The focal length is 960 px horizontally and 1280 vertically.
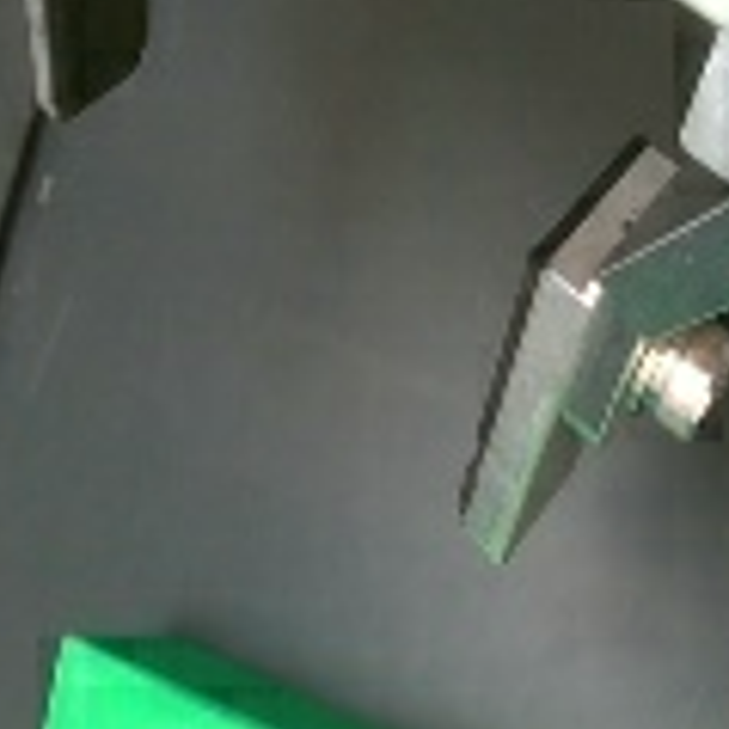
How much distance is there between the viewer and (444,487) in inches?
9.89

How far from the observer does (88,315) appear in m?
0.293

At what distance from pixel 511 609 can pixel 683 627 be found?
3.8 cm

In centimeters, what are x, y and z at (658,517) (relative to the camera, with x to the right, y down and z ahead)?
(6.8, 2.7, 23.5)

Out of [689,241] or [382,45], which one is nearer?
[689,241]

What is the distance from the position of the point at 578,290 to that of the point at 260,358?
17.1 centimetres

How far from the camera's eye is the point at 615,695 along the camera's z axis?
23.2 centimetres

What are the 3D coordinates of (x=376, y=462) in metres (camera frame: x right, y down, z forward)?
(0.003, 0.020, 0.258)

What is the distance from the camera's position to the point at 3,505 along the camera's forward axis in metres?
0.294

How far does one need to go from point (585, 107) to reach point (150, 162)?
0.127 meters

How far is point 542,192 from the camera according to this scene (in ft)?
0.835

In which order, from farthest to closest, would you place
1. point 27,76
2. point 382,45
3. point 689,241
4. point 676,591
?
1. point 27,76
2. point 382,45
3. point 676,591
4. point 689,241

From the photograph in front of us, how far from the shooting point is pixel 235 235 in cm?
28.0

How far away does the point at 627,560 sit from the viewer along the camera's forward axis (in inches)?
9.27

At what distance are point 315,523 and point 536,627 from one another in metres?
0.061

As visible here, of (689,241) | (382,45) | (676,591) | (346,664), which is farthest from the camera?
(382,45)

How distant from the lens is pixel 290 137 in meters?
0.279

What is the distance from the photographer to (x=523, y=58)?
10.27 inches

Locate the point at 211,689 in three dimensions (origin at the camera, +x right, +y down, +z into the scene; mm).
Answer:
(-36, 58, 224)

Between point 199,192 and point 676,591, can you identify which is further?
point 199,192

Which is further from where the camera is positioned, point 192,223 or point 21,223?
point 21,223

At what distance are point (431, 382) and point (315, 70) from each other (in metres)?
0.078

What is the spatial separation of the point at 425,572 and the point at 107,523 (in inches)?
3.86
